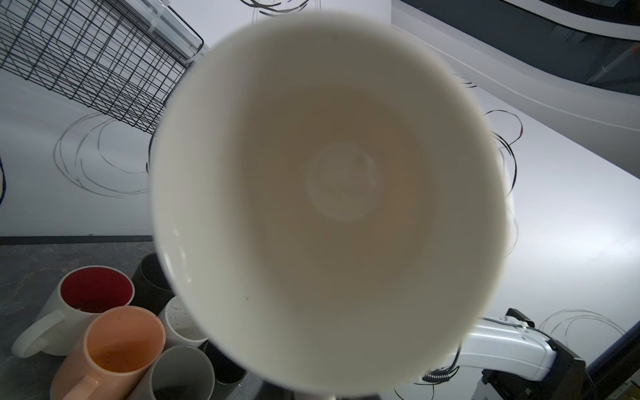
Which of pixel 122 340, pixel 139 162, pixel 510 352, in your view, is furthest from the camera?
pixel 139 162

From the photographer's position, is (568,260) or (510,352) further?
(568,260)

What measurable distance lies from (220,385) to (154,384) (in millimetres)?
87

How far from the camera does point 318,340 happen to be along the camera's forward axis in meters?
0.073

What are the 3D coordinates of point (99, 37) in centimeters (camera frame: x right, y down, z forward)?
(-30.6, -21.7, 31.3)

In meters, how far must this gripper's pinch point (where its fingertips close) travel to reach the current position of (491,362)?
0.341

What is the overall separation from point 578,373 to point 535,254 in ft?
1.441

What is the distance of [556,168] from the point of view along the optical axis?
63.8 cm

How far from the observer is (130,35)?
328mm

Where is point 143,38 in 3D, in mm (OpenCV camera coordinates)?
(-262, -233, 337)

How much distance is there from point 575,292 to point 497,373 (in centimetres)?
44.8

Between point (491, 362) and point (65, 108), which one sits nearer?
point (491, 362)

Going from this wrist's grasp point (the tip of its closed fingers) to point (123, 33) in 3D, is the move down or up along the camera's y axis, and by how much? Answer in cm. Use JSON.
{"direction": "up", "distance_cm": 27.9}

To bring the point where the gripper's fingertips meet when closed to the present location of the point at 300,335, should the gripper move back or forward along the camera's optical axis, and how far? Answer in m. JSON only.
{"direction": "back", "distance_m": 0.021}

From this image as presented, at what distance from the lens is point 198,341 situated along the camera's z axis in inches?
13.59

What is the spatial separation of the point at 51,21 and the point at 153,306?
0.389m

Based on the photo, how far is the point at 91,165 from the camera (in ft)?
1.364

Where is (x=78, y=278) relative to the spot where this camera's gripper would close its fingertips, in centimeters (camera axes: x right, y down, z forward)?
(-34.0, 4.9, 22.4)

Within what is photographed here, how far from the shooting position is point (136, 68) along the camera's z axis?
0.362 metres

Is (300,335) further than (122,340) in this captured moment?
No

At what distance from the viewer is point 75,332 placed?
11.23 inches

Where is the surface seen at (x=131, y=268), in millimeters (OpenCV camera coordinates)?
(-391, 127, 467)

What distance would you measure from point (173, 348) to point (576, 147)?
1031 mm

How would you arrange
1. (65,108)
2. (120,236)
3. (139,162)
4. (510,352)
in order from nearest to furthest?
(510,352) < (65,108) < (139,162) < (120,236)

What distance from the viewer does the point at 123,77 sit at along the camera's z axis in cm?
36.6

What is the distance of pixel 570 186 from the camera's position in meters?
0.623

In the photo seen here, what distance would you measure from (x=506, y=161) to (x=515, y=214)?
0.151 metres
